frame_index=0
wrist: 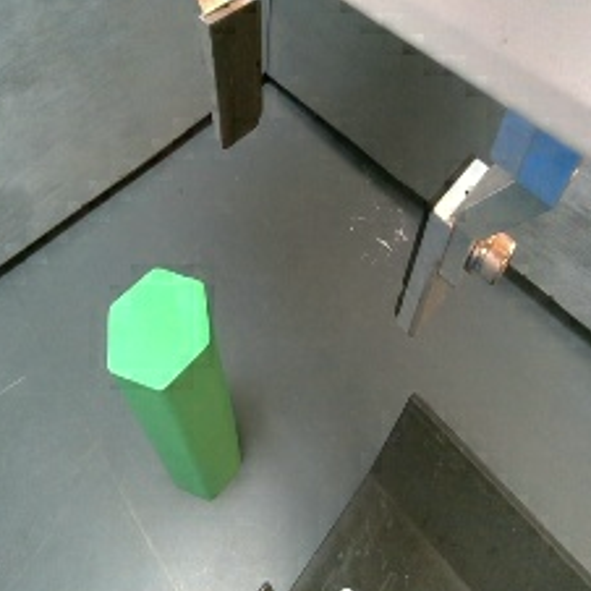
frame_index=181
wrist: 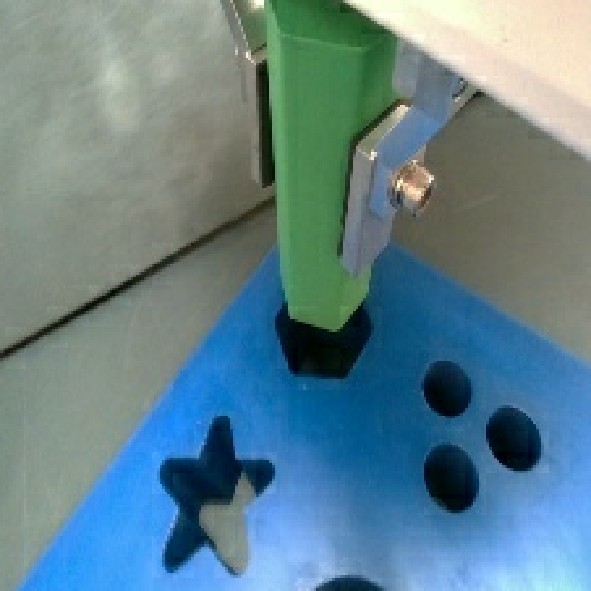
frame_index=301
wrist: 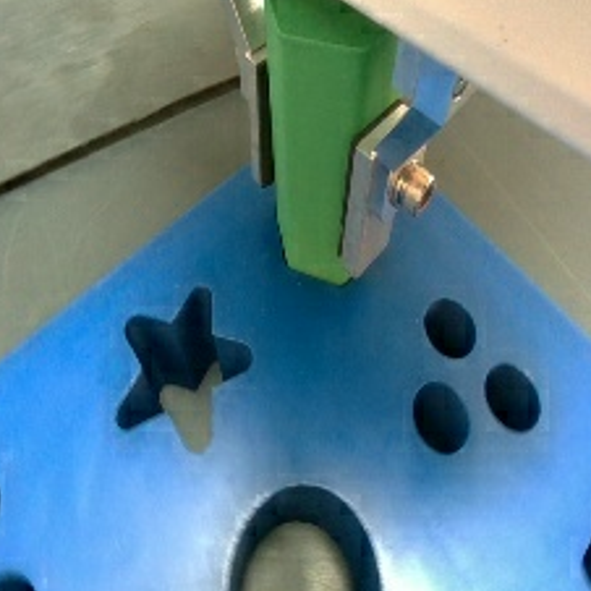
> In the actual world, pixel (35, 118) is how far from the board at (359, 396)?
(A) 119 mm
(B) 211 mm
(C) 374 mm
(B)
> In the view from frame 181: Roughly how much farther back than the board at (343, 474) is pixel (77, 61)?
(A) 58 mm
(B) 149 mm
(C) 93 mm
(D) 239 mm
(C)
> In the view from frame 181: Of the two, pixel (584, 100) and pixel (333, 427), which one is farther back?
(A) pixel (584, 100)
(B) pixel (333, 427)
(B)
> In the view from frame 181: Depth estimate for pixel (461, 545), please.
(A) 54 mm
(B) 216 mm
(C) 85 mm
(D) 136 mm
(D)
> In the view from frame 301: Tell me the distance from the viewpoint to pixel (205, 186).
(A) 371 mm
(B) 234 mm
(B)
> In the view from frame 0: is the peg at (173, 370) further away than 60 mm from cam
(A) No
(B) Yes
(B)
